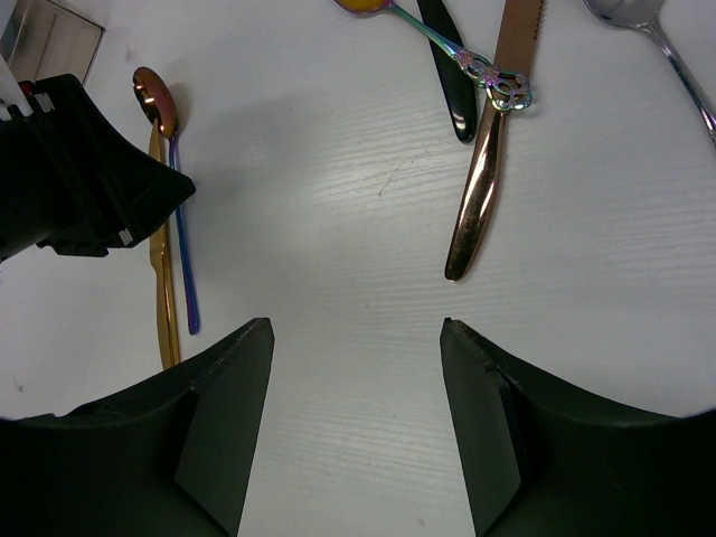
> In pixel coordinates where y counts downward from the top row, which of the black utensil at (451,78) or the copper serrated knife at (488,168) has the smaller y value?
1. the copper serrated knife 2. the black utensil
2
> From the camera's view, which side of the black utensil at (451,78) faces away from the silver spoon at (660,34), right or left, so a sideways reach there won't hit the silver spoon at (660,34)?
1. right 2. left
2
> The copper serrated knife at (488,168) would linger in the frame longest under a pan in which direction, right or left?
1. right 2. left
1
> If some code reports x(the black utensil at (451,78)) < x(the silver spoon at (660,34)) for this photo, which way across the image, left or right, does its x-axis run?
1. right 2. left
1
> Suppose the copper serrated knife at (488,168) gets bumped rightward in the photo. Does that move it toward the centre?
1. yes 2. no
2
